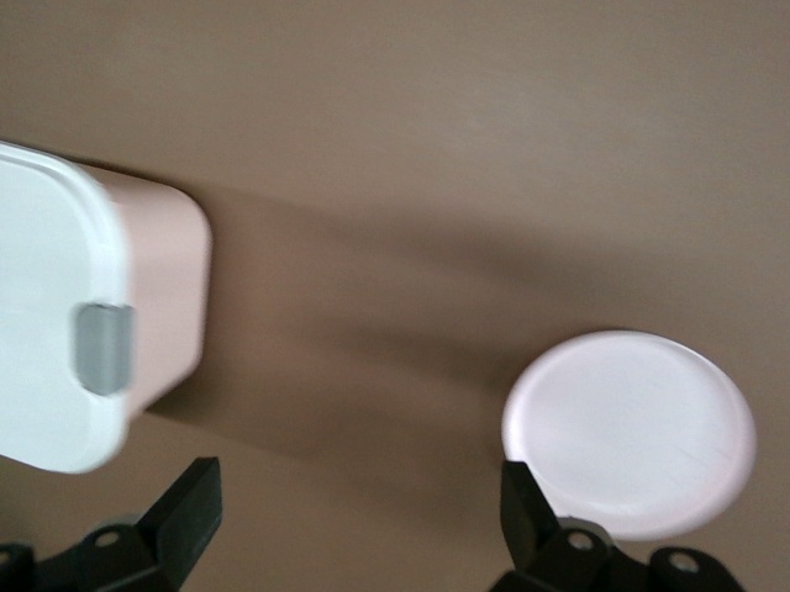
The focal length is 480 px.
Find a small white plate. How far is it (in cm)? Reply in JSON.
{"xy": [632, 432], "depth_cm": 40.4}
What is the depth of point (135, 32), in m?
0.42
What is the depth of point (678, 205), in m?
0.36
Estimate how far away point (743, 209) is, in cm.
34.8
